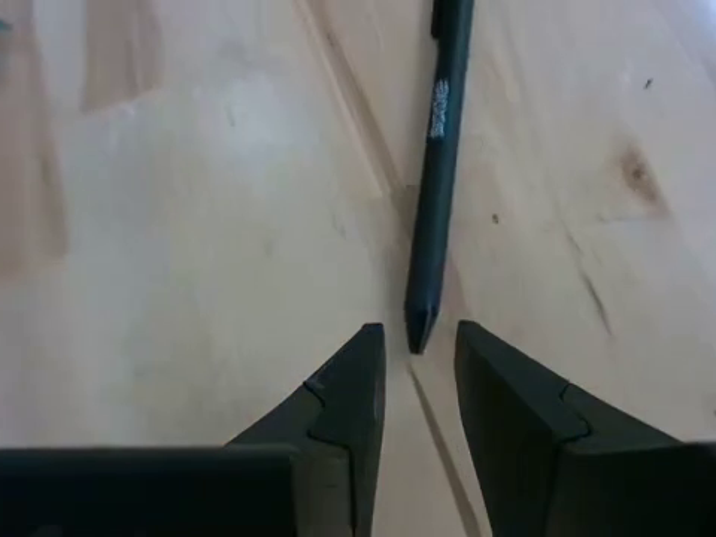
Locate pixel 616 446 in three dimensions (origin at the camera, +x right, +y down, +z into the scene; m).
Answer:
(0.031, 0.021, 0.057)

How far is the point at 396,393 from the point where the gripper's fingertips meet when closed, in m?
0.029

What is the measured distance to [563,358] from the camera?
0.129 meters

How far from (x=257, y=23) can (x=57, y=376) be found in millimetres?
130

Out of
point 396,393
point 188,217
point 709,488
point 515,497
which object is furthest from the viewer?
point 188,217

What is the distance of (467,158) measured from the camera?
0.147m

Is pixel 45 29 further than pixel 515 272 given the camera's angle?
Yes

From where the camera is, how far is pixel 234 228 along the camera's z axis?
15.1 cm

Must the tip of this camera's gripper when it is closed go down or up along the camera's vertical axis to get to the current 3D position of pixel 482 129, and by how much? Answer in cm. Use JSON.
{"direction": "up", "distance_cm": 6.2}

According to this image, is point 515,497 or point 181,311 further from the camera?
point 181,311

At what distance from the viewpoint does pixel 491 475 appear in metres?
0.083

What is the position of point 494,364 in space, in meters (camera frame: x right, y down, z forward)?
(0.023, 0.016, 0.082)

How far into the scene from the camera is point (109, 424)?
139mm

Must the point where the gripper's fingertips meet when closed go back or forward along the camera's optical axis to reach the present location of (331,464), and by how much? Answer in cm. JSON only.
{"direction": "back", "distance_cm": 6.1}

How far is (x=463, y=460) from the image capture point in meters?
0.126

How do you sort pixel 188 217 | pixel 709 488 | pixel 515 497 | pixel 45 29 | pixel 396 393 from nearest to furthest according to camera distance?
pixel 709 488
pixel 515 497
pixel 396 393
pixel 188 217
pixel 45 29

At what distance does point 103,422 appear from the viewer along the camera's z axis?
0.459 feet

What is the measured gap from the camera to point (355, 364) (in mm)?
82

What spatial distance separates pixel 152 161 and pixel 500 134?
0.365 ft

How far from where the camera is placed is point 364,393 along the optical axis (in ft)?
0.236

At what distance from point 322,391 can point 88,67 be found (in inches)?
6.32

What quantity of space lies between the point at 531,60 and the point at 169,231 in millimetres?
127

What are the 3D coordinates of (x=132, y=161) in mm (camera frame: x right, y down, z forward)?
(-73, -35, 161)

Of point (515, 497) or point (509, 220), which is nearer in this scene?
point (515, 497)

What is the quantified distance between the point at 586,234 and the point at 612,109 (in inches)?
1.68

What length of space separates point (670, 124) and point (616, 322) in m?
0.065

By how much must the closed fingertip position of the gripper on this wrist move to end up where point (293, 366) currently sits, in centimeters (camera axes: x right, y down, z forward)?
(-3.4, 0.9, 2.9)
